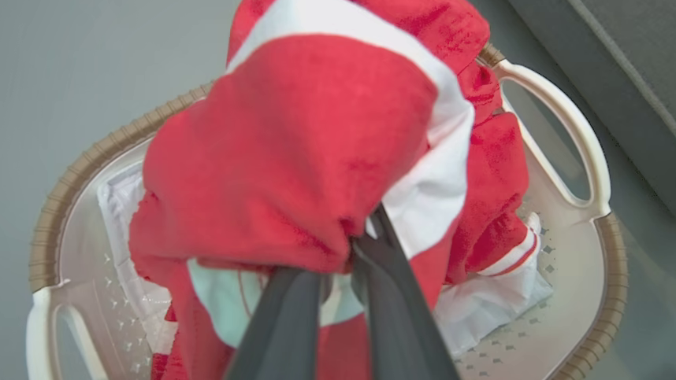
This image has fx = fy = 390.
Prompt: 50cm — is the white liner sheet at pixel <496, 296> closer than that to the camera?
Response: yep

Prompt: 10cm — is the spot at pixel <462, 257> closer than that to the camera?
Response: nope

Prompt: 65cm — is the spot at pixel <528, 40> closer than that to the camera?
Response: yep

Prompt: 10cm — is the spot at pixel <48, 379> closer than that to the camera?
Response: nope

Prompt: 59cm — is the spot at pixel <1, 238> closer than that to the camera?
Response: yep

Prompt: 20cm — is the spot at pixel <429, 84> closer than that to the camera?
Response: yep

